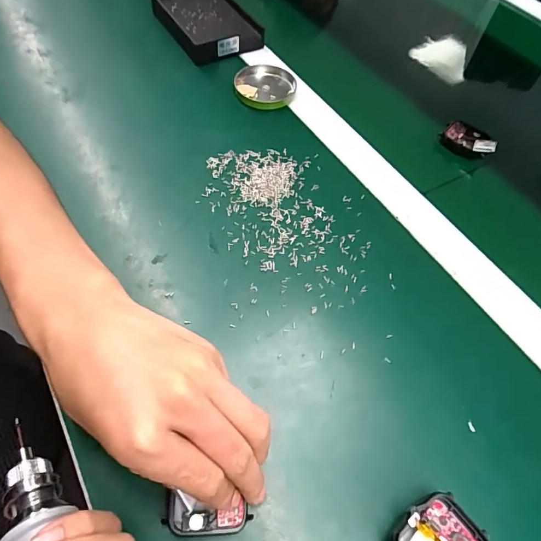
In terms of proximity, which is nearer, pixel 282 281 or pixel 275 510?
pixel 275 510

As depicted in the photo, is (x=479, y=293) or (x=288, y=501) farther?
(x=479, y=293)

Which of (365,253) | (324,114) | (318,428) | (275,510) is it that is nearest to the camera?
(275,510)

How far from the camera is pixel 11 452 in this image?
29.2cm

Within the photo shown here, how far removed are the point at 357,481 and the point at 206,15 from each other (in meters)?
0.481

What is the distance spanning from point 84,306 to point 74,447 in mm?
92

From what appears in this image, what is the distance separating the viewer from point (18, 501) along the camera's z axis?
0.584ft

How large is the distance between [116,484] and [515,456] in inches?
9.72

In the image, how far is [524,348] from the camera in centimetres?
29.2

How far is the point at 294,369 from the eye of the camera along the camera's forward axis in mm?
265

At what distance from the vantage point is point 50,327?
0.192 metres

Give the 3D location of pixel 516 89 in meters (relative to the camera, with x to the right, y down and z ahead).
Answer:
(0.464, -0.341, 0.755)

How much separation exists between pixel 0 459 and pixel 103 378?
0.653ft

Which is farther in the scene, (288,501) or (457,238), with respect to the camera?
(457,238)

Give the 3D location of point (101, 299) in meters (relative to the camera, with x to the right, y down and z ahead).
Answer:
(-0.092, 0.016, 0.205)

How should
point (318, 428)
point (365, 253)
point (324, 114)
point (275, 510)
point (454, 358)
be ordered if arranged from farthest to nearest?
point (324, 114) → point (365, 253) → point (454, 358) → point (318, 428) → point (275, 510)

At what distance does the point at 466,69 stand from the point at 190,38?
0.578m

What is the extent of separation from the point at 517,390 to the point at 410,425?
84 millimetres

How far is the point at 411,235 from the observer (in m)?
0.335

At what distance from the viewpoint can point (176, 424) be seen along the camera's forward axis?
0.163m

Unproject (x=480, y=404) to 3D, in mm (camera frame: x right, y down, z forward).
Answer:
(141, 90, 266)

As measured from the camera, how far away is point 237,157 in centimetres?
35.7

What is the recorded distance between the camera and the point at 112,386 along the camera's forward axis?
16.6 centimetres
